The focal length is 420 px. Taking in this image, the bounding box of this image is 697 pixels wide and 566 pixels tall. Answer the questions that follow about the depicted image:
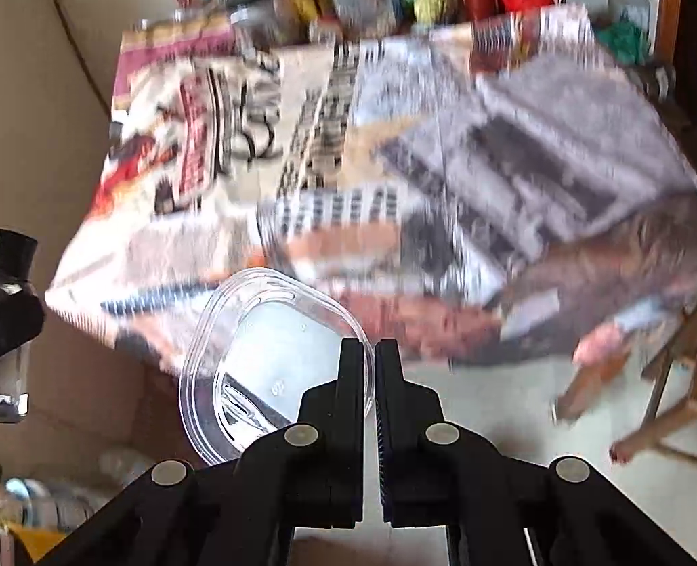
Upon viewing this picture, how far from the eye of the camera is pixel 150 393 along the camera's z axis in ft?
3.644

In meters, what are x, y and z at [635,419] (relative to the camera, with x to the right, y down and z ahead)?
(0.674, 0.340, 0.780)

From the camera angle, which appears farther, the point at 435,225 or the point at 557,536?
the point at 435,225

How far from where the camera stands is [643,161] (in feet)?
1.012

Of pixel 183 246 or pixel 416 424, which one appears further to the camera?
pixel 183 246

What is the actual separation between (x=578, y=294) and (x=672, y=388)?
2.680 feet

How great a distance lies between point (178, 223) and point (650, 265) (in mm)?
472

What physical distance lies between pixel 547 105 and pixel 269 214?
320 mm

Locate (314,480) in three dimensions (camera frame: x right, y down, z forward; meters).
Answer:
(-0.007, 0.038, 0.073)

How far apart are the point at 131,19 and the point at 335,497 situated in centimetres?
116.9

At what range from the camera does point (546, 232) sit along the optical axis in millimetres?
303

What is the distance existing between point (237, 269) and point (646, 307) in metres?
0.386

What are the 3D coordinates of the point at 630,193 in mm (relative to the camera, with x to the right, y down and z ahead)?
(245, -73, 296)

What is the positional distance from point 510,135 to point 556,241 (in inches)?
5.43

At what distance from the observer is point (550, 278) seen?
0.961 ft

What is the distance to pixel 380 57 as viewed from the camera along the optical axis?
1.751 ft

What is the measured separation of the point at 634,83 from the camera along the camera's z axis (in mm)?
370

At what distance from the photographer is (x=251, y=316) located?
15.2 centimetres

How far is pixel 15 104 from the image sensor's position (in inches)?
27.17

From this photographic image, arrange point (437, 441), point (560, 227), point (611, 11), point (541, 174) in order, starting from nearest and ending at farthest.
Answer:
point (437, 441) < point (560, 227) < point (541, 174) < point (611, 11)

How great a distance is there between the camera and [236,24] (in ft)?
1.709

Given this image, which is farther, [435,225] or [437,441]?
[435,225]

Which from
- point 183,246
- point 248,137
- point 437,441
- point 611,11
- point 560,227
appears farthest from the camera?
point 611,11
